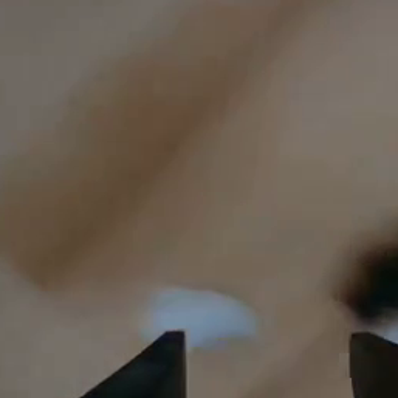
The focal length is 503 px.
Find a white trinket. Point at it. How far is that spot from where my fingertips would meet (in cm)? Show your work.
Where the fingertips would meet: pixel (278, 352), depth ≈ 11.0 cm
White trinket: pixel (197, 314), depth ≈ 13.7 cm
Forward = object depth − fingertip depth = 13.7 − 11.0 = 2.7 cm
Right of the fingertips ≈ -1.9 cm
Down from the fingertips ≈ -0.5 cm
Distance = √(forward² + right² + down²) = √(2.7² + (-1.9)² + (-0.5)²) = 3.3 cm
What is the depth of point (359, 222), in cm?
13.8
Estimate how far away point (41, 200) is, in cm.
12.2
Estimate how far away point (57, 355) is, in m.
0.134
